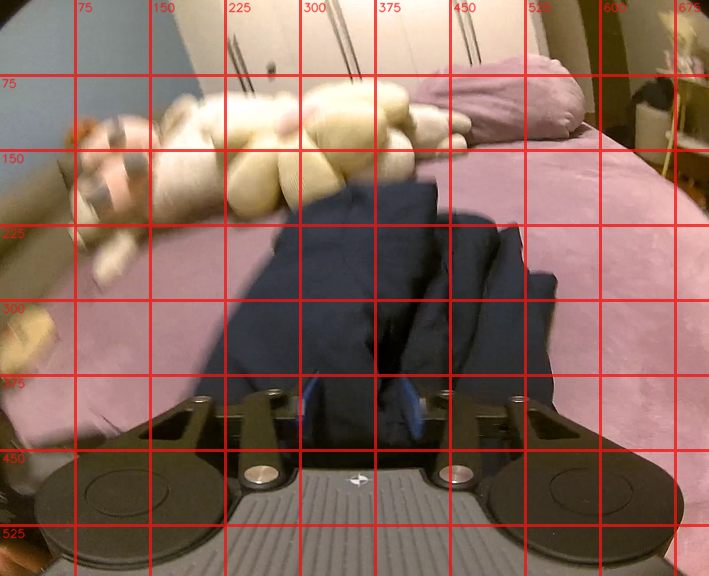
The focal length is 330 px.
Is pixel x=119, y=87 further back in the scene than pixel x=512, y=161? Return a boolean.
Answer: true
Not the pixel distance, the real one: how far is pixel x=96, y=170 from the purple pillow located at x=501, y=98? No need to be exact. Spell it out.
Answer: one hundred thirty-five centimetres
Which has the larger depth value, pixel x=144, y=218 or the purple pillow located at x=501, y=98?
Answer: pixel x=144, y=218
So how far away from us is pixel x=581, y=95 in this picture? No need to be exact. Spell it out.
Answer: sixty-eight centimetres
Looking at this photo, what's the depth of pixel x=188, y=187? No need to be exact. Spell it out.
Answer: eighty-five centimetres
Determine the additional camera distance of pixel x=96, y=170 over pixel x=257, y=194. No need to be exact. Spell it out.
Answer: twelve centimetres
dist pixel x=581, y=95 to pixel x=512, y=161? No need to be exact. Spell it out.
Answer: forty-five centimetres
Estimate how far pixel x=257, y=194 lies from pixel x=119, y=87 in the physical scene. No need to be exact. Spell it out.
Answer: two hundred two centimetres
